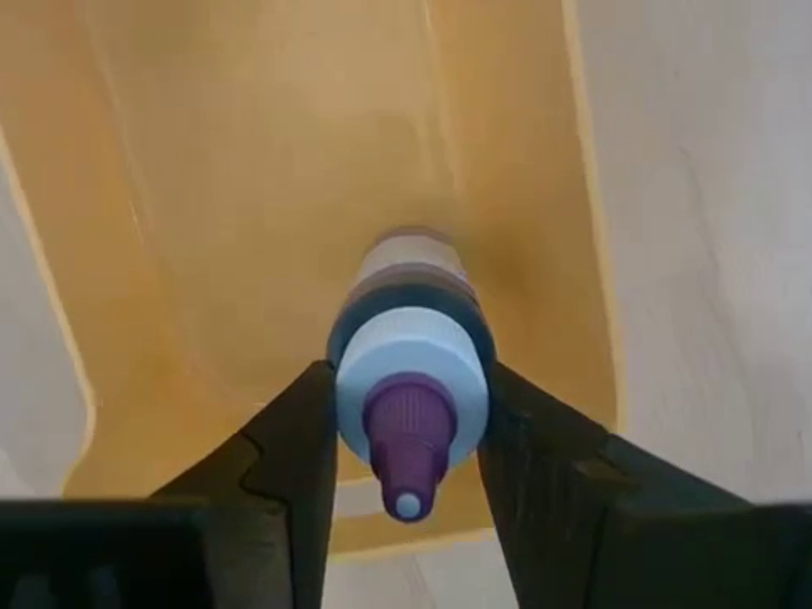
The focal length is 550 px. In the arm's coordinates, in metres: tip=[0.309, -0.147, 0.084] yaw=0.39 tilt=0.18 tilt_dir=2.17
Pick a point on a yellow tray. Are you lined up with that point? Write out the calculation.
Yellow tray: at (230, 132)
Going straight down, the gripper lands at: (396, 395)
Error right in the picture ~ -0.053 m
Error up in the picture ~ 0.061 m
Picture right, in the arm's axes = (cos(yaw), sin(yaw)) = (cos(0.39), sin(0.39)) = (0.925, 0.380)
Picture up, in the arm's axes = (-sin(yaw), cos(yaw)) = (-0.380, 0.925)
Move = error right * picture right + error up * picture up = -0.053 * (0.925, 0.380) + 0.061 * (-0.380, 0.925) = (-0.072, 0.036) m
New position = tip + move = (0.309, -0.147) + (-0.072, 0.036) = (0.237, -0.111) m
Distance to move = sqrt((-0.072)**2 + 0.036**2) = 0.080 m
Lined up (within 0.02 m)? 0.080 >= 0.02, so no
